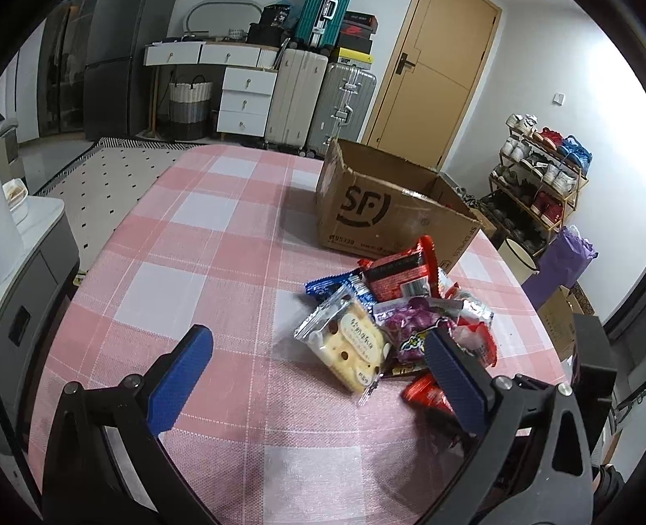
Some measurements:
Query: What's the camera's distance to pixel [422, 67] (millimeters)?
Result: It's 2030mm away.
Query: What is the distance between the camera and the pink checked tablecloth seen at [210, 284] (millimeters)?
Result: The pink checked tablecloth seen at [210, 284] sits about 274mm away.
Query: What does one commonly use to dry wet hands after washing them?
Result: A towel.
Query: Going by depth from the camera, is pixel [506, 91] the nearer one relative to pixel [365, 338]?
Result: No.
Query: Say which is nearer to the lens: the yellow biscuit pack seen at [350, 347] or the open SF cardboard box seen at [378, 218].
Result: The yellow biscuit pack is closest.
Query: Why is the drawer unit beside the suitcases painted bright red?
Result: It is not red; it is white.
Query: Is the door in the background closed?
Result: Yes, it is closed.
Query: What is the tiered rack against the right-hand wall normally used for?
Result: Storing shoes.
